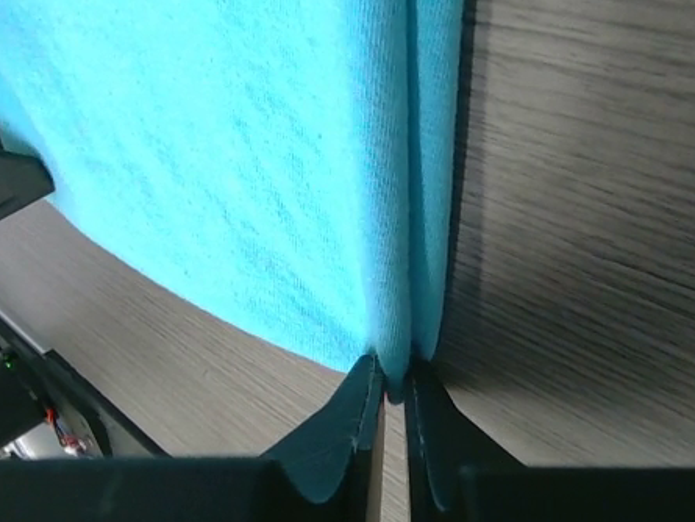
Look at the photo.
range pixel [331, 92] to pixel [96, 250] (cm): 20.4
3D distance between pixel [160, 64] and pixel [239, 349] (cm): 10.9
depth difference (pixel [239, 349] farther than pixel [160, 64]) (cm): 7.8
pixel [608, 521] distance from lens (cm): 3.0
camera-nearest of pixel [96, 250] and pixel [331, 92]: pixel [331, 92]
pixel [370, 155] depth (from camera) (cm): 10.6
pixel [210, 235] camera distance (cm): 16.4
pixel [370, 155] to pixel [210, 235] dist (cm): 7.1
